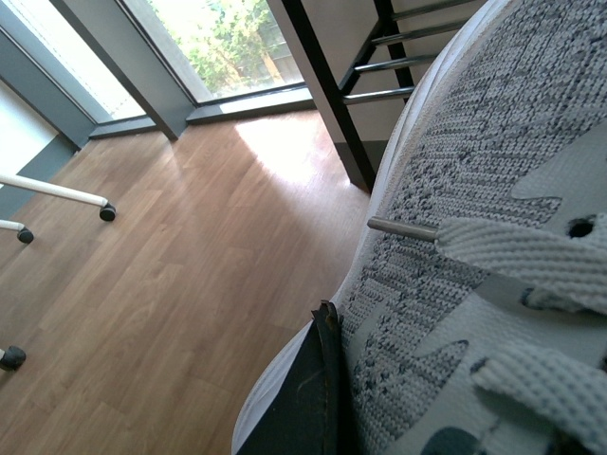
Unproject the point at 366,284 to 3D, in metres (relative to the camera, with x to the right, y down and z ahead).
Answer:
(0.015, 0.012, 0.089)

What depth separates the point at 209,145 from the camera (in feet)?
4.769

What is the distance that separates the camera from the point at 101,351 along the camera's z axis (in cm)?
90.5

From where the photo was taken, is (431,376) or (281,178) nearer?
(431,376)

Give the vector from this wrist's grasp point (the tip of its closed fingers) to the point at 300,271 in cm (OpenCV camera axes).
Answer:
(-1.4, 6.1, 68.5)

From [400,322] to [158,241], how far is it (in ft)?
3.753

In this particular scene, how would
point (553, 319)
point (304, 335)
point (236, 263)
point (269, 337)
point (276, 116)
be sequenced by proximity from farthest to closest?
point (276, 116) → point (236, 263) → point (269, 337) → point (304, 335) → point (553, 319)

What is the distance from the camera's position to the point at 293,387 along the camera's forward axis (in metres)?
0.068

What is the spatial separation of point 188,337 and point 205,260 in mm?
225

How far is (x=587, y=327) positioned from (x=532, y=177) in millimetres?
29

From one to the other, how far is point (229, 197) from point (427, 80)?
1.041 metres

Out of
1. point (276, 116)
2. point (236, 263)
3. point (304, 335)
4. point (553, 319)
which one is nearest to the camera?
point (553, 319)

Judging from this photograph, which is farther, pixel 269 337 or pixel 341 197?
pixel 341 197

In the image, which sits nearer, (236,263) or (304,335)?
(304,335)

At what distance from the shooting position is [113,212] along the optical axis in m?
1.368

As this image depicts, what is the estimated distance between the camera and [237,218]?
103.6 cm

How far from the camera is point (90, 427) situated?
0.765 metres

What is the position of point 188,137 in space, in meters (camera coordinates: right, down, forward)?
(-0.489, -0.402, 1.609)

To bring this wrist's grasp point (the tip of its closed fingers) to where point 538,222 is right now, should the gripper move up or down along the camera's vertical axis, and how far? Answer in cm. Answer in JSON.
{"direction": "up", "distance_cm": 2.3}

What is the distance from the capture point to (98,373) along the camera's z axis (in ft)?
2.815

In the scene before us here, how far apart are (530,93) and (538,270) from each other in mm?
37

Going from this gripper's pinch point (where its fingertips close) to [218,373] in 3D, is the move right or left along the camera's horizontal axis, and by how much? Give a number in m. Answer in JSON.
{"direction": "left", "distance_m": 0.167}

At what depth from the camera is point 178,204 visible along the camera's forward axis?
4.046 feet

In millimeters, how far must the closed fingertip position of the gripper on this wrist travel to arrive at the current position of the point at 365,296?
16

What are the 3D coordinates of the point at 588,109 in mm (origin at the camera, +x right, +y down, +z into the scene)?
(55, -24, 72)

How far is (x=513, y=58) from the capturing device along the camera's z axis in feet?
0.260

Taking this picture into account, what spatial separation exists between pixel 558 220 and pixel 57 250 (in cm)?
161.8
